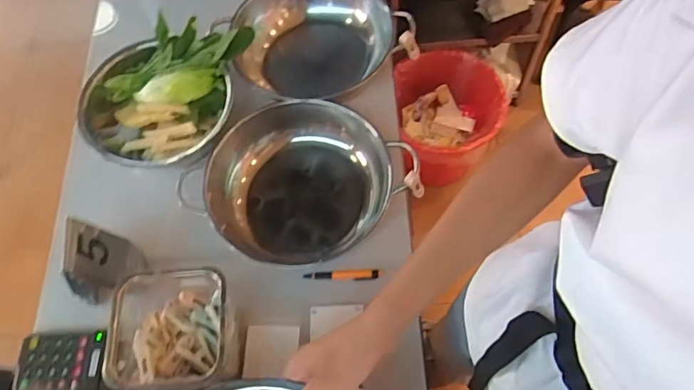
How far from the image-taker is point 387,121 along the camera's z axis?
101.0cm

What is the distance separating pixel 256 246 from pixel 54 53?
1.78m

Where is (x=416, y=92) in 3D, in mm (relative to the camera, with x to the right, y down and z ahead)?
(214, -315, 1688)

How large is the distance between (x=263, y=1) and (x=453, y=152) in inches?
27.07

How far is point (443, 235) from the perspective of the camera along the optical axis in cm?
53.8

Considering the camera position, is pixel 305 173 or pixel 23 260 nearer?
pixel 305 173

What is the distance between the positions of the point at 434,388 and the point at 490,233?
101.5 centimetres

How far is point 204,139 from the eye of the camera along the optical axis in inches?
36.55

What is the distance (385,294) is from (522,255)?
176 millimetres

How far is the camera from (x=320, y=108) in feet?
3.06

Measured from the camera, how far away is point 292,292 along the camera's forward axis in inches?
34.46

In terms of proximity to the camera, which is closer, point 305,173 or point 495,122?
point 305,173

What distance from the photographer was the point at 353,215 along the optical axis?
0.94 meters

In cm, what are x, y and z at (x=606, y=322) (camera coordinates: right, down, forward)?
(19.7, 9.7, 41.6)

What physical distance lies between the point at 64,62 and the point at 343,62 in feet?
5.24

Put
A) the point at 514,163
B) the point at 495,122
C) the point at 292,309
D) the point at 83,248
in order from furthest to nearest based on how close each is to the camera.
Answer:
the point at 495,122, the point at 292,309, the point at 83,248, the point at 514,163

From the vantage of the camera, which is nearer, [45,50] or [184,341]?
[184,341]

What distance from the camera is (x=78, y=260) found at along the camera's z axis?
0.76 metres

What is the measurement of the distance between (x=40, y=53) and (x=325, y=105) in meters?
1.73

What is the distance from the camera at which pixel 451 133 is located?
164.2cm

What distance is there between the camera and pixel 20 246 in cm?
184.2

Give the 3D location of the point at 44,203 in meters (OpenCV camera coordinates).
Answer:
(-1.022, 0.030, 1.848)

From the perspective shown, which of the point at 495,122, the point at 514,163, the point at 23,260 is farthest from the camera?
the point at 23,260
